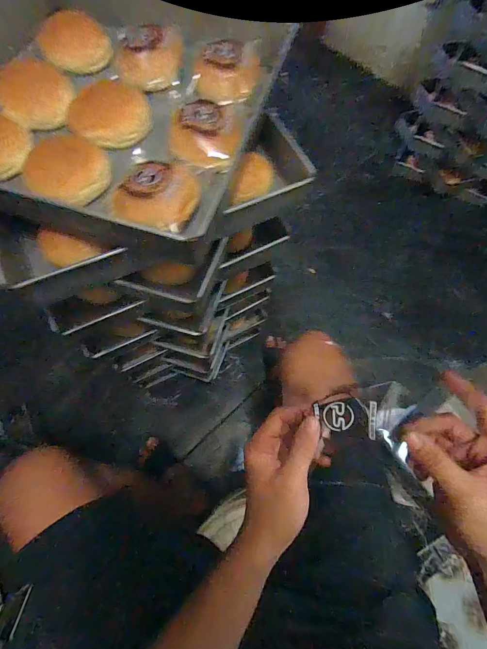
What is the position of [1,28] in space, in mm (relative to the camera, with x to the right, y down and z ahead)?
(-371, -453, 462)

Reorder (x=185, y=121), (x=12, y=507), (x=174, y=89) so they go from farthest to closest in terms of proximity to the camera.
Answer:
(x=12, y=507) > (x=174, y=89) > (x=185, y=121)

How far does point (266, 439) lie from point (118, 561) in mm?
713

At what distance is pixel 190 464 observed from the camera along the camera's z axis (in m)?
0.882

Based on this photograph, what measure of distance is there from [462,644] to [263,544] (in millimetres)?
190

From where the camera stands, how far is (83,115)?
411 mm

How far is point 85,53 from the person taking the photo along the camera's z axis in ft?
1.450

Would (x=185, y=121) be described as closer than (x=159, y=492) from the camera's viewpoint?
Yes

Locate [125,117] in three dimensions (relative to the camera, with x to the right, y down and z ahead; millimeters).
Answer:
(-162, -284, 413)

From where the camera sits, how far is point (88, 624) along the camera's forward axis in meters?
0.660

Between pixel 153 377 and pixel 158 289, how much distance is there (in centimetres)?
48.3

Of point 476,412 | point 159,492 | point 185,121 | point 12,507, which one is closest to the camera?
point 476,412

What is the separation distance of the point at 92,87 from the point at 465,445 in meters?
0.640

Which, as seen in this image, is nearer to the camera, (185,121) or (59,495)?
(185,121)

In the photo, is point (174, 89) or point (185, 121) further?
point (174, 89)

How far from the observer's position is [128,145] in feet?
1.312

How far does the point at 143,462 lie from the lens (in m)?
0.837

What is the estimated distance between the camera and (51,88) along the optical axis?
41.8cm

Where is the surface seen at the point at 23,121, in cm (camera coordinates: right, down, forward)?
(-29.3, -26.9, 40.1)

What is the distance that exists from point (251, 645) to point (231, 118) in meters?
0.580

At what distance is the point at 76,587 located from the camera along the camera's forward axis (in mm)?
674

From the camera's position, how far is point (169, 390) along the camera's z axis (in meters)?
0.902

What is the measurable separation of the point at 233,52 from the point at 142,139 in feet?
0.595
